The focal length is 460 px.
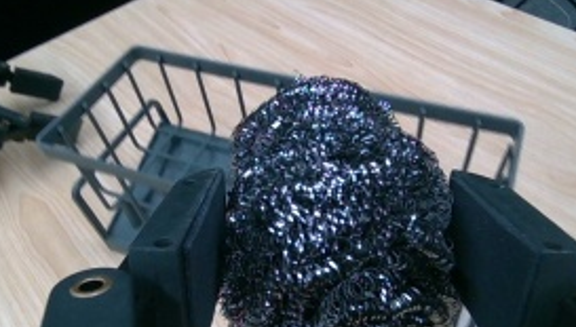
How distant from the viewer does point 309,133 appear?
99 millimetres

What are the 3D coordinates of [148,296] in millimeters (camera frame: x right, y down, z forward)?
(-22, 21, 72)

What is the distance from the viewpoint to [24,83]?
409mm

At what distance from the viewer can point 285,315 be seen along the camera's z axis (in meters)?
0.083

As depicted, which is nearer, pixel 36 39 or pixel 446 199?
pixel 446 199

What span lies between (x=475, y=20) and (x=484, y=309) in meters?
0.432

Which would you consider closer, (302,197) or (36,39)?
(302,197)

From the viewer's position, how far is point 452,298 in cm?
8.9

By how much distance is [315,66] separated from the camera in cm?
42.8

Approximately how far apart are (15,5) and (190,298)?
30.86 inches

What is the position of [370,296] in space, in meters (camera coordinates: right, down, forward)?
(0.015, 0.024, 0.080)

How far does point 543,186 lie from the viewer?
31.1 cm

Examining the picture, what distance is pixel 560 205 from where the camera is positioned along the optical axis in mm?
299

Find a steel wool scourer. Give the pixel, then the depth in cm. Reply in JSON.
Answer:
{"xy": [338, 243], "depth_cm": 8.2}

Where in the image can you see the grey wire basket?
(169, 138)

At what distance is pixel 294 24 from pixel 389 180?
418 millimetres

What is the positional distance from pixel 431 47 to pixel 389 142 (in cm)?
36.8

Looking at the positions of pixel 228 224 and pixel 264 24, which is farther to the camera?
pixel 264 24

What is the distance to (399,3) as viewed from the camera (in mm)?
486
